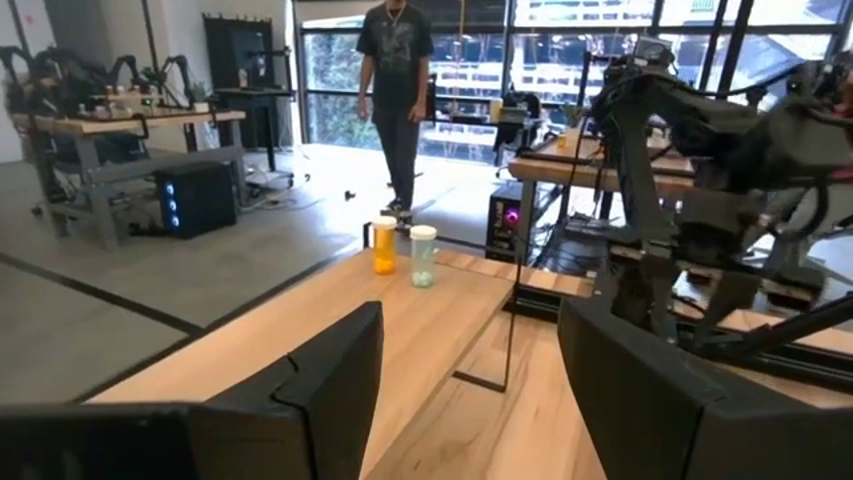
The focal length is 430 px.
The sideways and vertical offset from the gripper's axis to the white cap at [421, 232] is 2.1 centimetres to the left and 8.3 centimetres down.
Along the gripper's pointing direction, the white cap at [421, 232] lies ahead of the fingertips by 31.8 centimetres.
